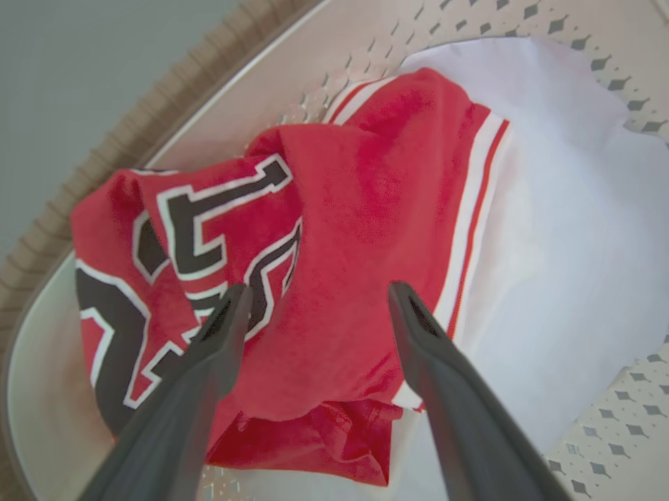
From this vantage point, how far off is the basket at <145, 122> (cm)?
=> It's 10.5 centimeters away.
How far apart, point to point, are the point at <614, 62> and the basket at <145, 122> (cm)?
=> About 18.8 centimeters.
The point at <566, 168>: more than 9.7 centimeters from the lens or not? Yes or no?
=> Yes
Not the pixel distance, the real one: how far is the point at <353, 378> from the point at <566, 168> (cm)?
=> About 15.1 centimeters, straight-line.
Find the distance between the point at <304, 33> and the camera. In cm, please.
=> 12.9 centimeters or so.
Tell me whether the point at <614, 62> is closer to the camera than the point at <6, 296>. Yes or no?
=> No
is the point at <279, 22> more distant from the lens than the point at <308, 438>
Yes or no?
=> No
